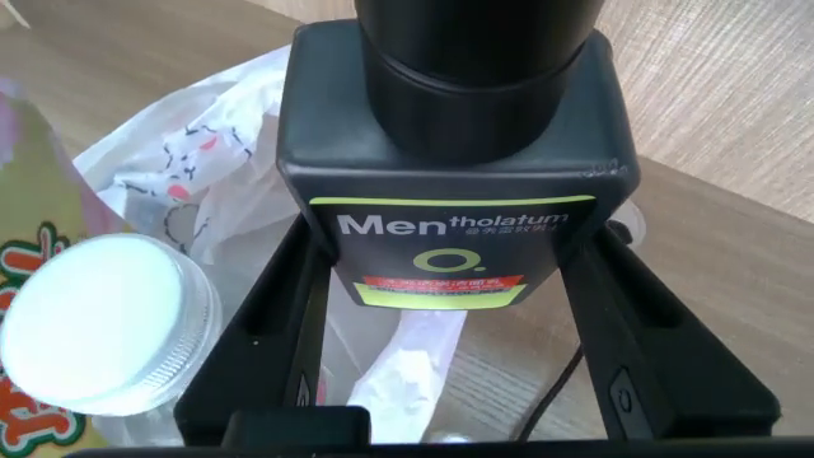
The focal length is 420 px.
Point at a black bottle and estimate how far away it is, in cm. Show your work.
Position in the image: (455, 154)
Edge pixels: (279, 154), (635, 154)
Size in pixels = 635 - 279 = 356 px
Real size ≈ 6.3 cm
Distance = focal length * real size / size in pixels = 420 * 6.3 / 356 = 7.4 cm
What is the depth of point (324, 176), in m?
0.074
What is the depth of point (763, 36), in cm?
21.6
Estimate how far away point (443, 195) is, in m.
0.077
